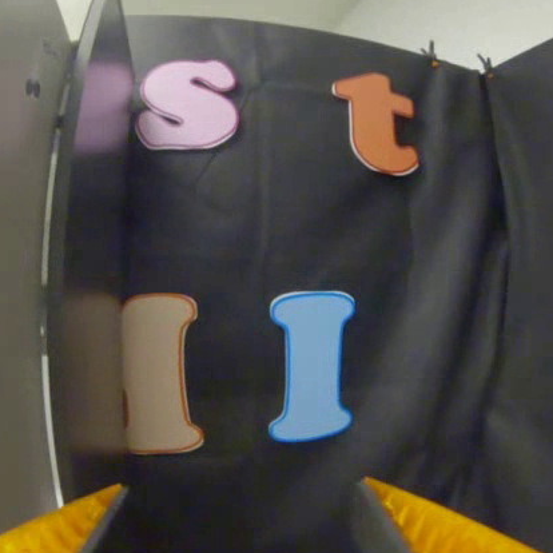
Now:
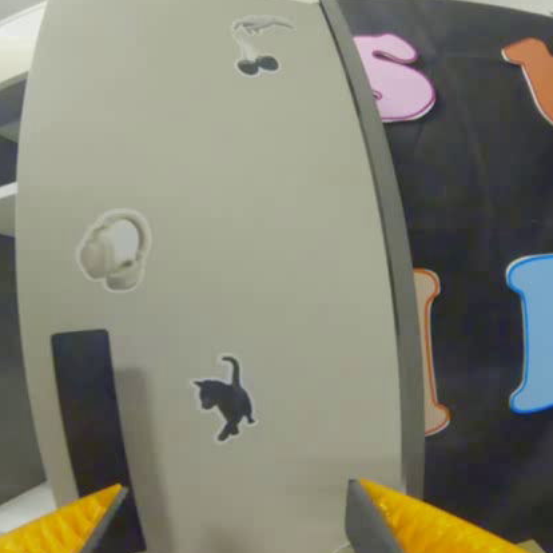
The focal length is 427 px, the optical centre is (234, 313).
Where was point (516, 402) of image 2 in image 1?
[276, 431]
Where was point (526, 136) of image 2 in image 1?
[329, 172]
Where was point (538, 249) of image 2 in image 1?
[312, 285]
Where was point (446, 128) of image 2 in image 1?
[241, 159]
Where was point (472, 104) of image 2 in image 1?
[276, 137]
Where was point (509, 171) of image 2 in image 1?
[297, 206]
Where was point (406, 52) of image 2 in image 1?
[226, 80]
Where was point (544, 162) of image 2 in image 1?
[341, 199]
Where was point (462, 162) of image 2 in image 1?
[246, 193]
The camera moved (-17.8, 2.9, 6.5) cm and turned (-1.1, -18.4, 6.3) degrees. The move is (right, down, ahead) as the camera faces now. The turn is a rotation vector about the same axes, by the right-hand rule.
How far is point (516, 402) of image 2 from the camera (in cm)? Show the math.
Same point in image 1: (276, 431)
Lens distortion: too large to triangulate
Depth by eye ≈ 66.4 cm
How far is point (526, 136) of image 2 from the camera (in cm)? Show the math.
Same point in image 1: (329, 172)
Lens distortion: too large to triangulate
Depth by eye ≈ 61.8 cm
